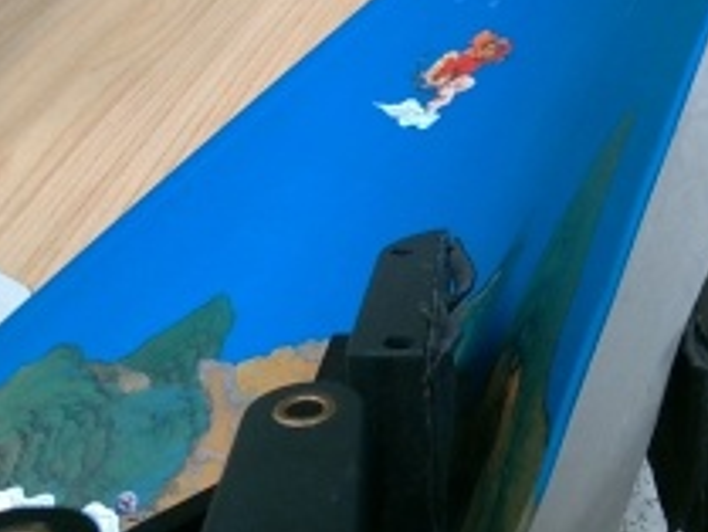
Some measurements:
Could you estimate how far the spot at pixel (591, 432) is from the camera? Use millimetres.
76
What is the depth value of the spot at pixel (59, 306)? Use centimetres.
21.4
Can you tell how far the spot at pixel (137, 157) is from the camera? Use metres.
0.251
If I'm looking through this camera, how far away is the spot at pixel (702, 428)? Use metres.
0.074
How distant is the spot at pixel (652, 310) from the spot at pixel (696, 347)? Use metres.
0.007
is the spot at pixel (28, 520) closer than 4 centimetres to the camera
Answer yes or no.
no
